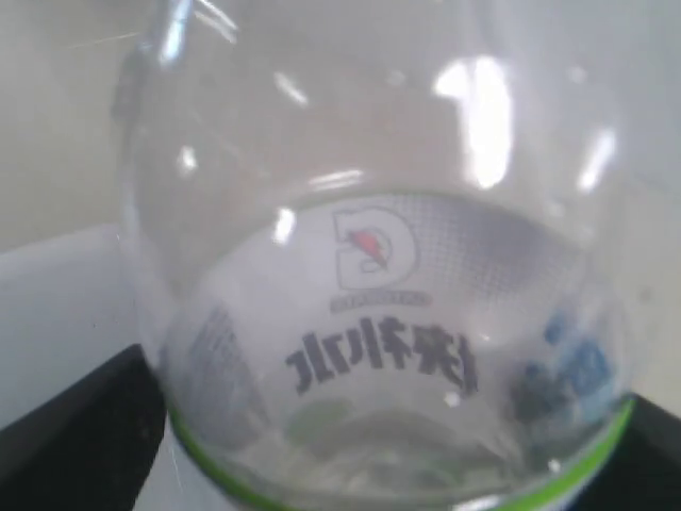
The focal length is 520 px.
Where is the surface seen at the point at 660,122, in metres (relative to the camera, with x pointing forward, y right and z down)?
(0.335, 0.203, -0.071)

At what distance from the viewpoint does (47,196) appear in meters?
0.391

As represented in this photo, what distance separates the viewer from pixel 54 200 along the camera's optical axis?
1.264ft

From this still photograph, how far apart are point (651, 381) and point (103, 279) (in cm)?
28.7

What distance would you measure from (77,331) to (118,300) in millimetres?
26

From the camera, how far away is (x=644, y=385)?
23.0cm

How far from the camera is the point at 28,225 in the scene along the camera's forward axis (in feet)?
1.182

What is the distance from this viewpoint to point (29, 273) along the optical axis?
31.5cm

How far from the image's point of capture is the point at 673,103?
0.334 metres

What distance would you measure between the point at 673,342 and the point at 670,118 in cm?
15.9

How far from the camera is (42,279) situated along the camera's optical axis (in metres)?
0.310

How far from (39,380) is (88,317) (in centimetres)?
4.2

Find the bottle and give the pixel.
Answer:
(383, 320)

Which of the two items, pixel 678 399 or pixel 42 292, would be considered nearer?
pixel 678 399

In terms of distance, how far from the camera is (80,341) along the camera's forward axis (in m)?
0.268

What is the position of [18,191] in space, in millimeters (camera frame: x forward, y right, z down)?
(399, -242, -34)
